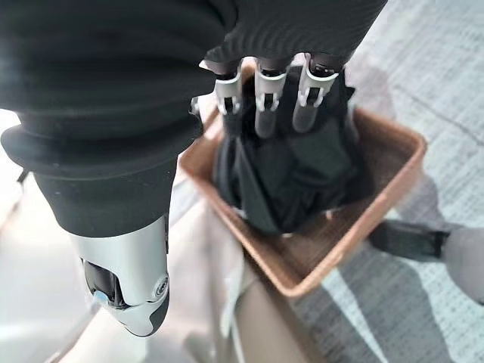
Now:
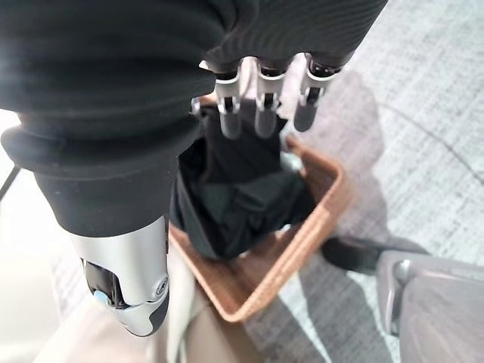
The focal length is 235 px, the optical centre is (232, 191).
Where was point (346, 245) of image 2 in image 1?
[397, 230]
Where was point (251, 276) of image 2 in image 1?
[297, 255]
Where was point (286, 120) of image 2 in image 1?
[352, 89]
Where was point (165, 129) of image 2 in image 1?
on the gripper
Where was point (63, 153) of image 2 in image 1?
on the gripper
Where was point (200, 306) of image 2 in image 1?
[250, 281]
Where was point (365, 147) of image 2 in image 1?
[419, 129]
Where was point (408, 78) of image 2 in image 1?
[467, 59]
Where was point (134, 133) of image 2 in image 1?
on the gripper
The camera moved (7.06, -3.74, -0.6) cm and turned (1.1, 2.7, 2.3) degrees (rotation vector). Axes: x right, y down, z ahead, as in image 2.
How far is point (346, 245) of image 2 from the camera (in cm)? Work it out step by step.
Match in image 1: (397, 230)
Lens distortion: small
Without the rotation = (397, 230) rotated by (-1.1, -2.7, -2.3) degrees = (383, 227)
Disparity in x = 383 - 346 = 37 px
Pixels from centre = 383 - 232 = 151 px
Depth = (focal length * move right - pixels from centre * move ahead) / disparity = (235 * 7.06 - 151 * (-0.6)) / 37 = (1659.1 - (-90.6)) / 37 = 1749.7 / 37 = 47.3 cm
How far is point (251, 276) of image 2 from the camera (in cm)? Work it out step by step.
Match in image 1: (297, 255)
Lens distortion: small
Without the rotation = (297, 255) rotated by (-1.1, -2.7, -2.3) degrees = (288, 257)
Disparity in x = 288 - 251 = 37 px
Pixels from centre = 288 - 232 = 56 px
Depth = (focal length * move right - pixels from centre * move ahead) / disparity = (235 * 7.06 - 56 * (-0.6)) / 37 = (1659.1 - (-33.6)) / 37 = 1692.7 / 37 = 45.7 cm
